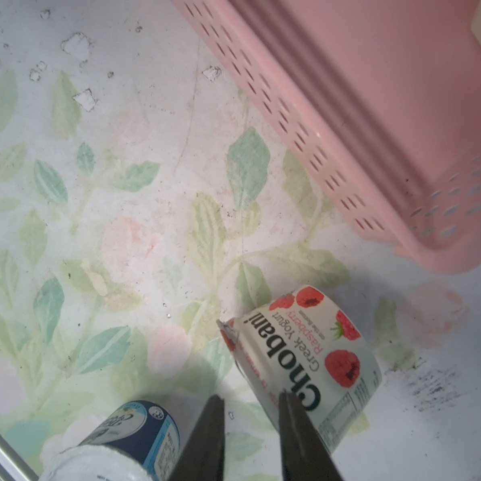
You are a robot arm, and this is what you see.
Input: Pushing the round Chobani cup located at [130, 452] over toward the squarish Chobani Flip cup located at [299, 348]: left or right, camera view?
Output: right
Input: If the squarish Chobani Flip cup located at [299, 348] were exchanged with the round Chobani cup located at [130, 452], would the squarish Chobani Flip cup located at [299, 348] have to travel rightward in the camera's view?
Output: no
